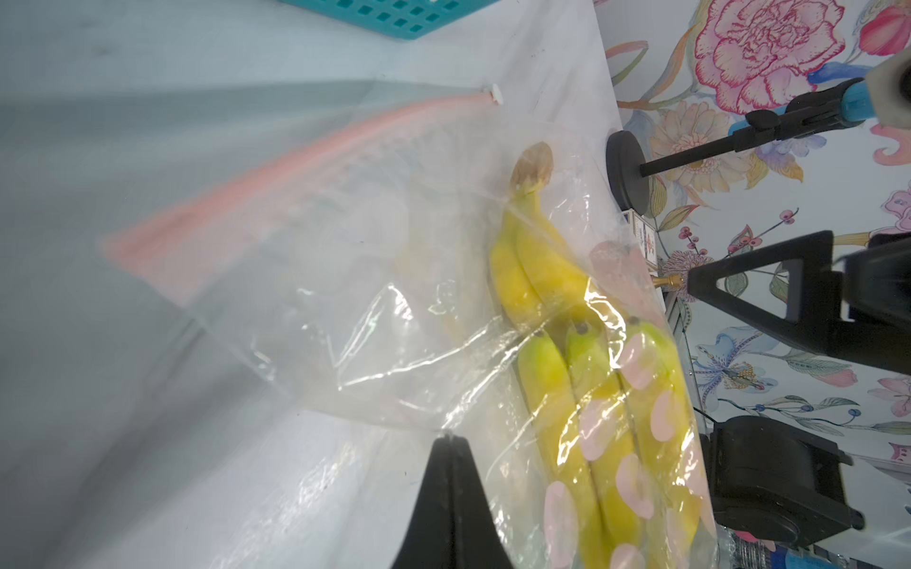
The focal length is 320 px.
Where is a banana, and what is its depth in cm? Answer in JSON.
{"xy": [548, 398], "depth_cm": 19.2}
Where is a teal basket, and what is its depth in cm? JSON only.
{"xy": [400, 18], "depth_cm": 16.2}
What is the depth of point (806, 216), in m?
0.44
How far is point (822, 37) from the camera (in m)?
0.38
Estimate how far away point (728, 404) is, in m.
0.59
